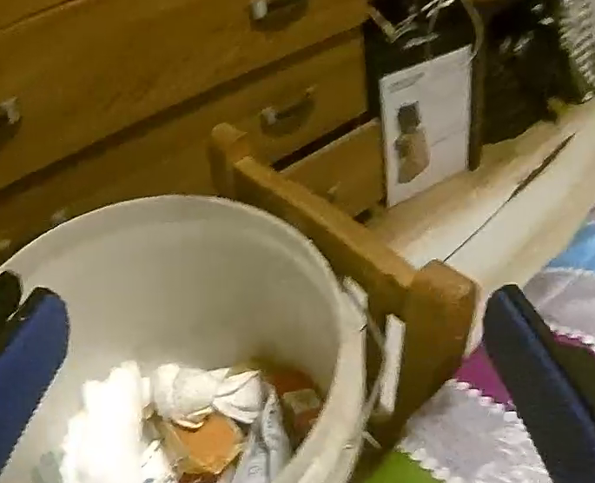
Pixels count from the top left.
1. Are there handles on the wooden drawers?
Yes, there are.
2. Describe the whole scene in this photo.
A pale round bin holding crumpled white material and other scraps stands in front of a wooden chest of drawers. Beside it is the wooden end of a bed with a colorful patchwork cover. Dark blue and black gripper fingers show at the left and right edges.
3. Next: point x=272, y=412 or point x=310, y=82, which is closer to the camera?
point x=272, y=412
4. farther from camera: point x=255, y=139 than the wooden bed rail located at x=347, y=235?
yes
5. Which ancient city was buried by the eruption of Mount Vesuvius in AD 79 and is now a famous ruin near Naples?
The city was Pompeii.
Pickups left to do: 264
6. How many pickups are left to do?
There are 264 pickups left to do.
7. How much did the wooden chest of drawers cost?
Can't tell from the photo.
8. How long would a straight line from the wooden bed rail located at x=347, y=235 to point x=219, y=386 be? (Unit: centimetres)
15.1 centimetres
